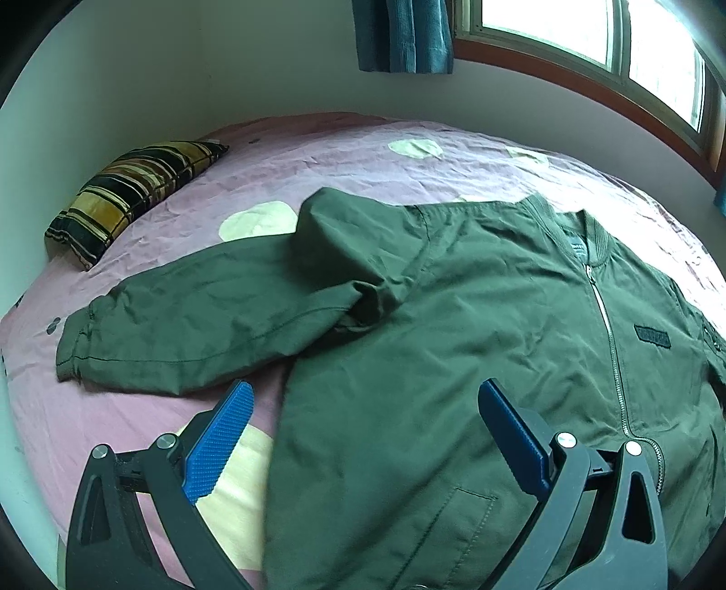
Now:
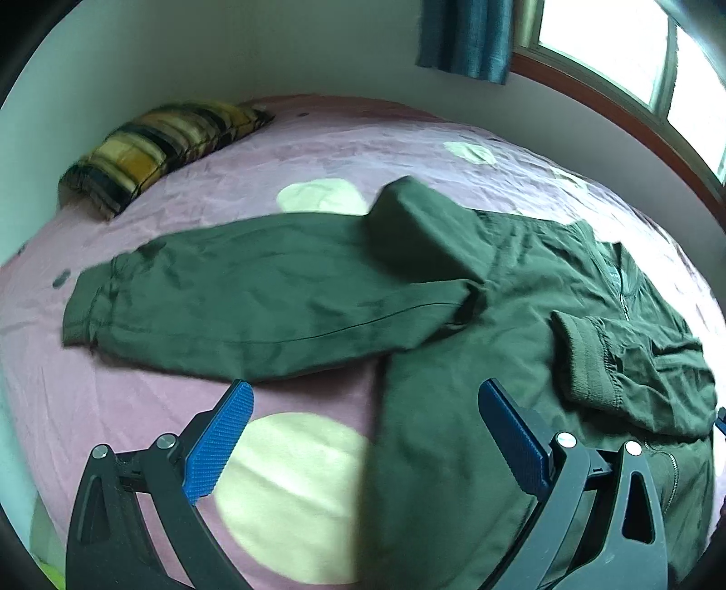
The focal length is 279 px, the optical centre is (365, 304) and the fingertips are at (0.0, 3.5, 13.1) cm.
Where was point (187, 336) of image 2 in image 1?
[139, 361]
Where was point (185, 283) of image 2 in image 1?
[139, 318]
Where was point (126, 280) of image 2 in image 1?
[98, 320]
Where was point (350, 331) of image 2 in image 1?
[251, 343]
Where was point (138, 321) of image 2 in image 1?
[106, 353]
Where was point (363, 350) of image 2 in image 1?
[253, 359]
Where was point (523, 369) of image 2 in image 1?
[433, 363]
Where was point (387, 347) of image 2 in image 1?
[271, 355]
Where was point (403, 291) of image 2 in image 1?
[300, 301]
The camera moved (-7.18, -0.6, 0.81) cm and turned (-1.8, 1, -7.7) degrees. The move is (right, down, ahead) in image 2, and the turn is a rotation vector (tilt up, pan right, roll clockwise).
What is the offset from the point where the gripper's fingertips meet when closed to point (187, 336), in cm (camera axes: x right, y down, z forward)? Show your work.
In image 1: (139, 361)
Lens distortion: too large to triangulate
Depth by eye ≈ 16.0 cm
Right of the camera ≈ -12.0 cm
Down from the camera ≈ 2.1 cm
From the fingertips = (right, down, depth) - fingertips = (-12.0, 2.1, 16.0) - (0.0, 3.5, 13.1) = (-12.0, -1.4, 2.9) cm
If I closed now, would that point be between the fingertips? no
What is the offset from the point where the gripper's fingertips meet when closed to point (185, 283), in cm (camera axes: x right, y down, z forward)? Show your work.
In image 1: (139, 318)
Lens distortion: too large to triangulate
Depth by eye ≈ 18.5 cm
Right of the camera ≈ -14.1 cm
Down from the camera ≈ -1.6 cm
From the fingertips = (right, down, depth) - fingertips = (-14.1, -1.6, 18.5) - (0.0, 3.5, 13.1) = (-14.1, -5.1, 5.4) cm
If I closed now, would that point be between the fingertips? no
